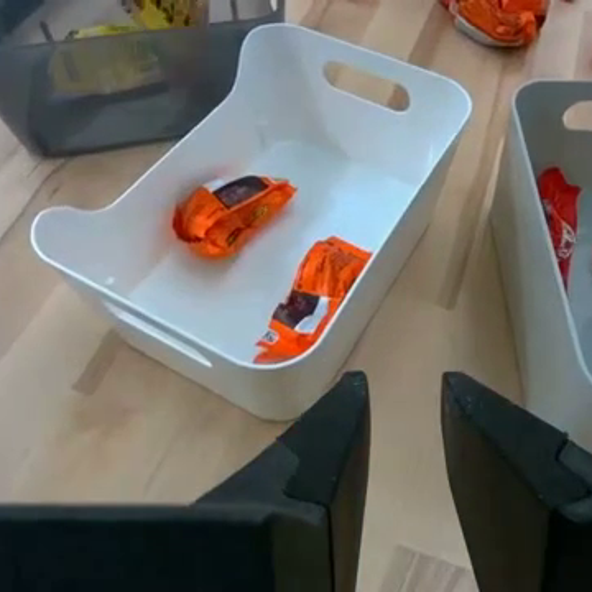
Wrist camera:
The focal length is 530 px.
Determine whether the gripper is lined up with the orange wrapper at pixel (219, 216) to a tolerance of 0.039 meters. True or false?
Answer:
False
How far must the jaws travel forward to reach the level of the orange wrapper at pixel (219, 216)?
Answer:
19.1 centimeters
